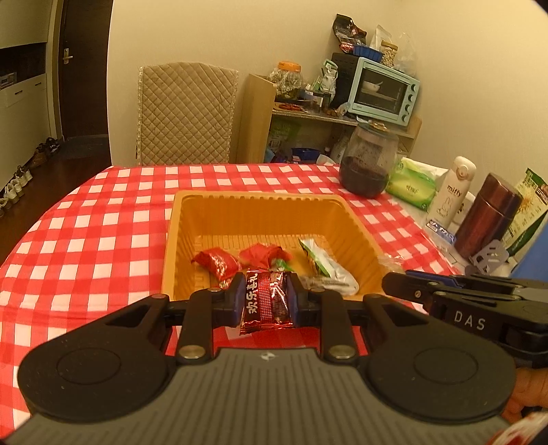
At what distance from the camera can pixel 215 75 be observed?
0.97 meters

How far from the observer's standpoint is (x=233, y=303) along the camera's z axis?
97 mm

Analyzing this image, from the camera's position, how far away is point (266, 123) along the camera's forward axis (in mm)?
996

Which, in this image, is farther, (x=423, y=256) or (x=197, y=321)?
(x=423, y=256)

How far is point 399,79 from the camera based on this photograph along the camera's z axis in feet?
3.53

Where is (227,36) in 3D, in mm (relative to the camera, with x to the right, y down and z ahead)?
(-195, -894, 1030)

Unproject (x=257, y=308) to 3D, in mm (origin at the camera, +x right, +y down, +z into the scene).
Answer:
(-5, 48, 127)

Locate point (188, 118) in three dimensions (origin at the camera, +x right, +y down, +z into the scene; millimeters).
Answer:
(-341, -422, 1019)

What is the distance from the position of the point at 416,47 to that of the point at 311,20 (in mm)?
636

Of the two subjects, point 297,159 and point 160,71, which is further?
point 297,159

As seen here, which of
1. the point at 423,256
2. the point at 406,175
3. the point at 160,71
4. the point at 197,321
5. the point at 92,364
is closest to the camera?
the point at 92,364

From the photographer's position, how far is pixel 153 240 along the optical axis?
35.8cm

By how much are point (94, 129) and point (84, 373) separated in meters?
3.20

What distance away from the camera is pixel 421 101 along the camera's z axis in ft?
3.80

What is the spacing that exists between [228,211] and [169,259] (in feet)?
0.49

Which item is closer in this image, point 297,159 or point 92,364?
point 92,364

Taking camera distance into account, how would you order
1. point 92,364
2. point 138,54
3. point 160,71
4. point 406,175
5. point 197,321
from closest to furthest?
point 92,364 → point 197,321 → point 406,175 → point 160,71 → point 138,54

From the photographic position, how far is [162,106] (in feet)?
3.10

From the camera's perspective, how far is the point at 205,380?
0.05 m

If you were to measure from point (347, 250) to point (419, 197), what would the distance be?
0.38 meters

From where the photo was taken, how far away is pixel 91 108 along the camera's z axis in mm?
2193

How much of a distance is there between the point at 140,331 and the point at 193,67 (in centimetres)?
111.3

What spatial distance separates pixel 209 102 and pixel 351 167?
741 millimetres
